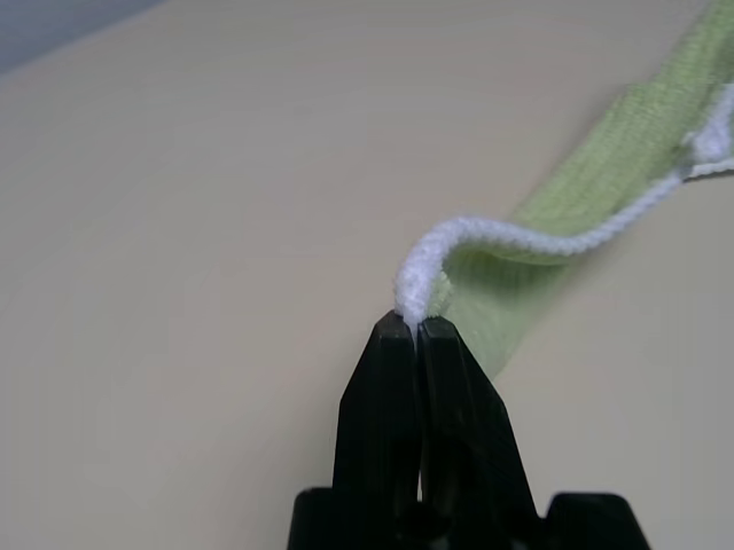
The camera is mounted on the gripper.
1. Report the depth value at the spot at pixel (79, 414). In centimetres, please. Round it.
33 centimetres
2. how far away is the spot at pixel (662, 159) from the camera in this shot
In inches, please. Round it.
14 inches
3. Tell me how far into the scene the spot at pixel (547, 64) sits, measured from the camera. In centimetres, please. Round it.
49 centimetres
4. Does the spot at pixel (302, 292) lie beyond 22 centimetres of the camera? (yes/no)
yes
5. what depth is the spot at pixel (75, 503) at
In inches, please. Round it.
11 inches
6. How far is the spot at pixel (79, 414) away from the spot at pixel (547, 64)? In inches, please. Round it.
22 inches
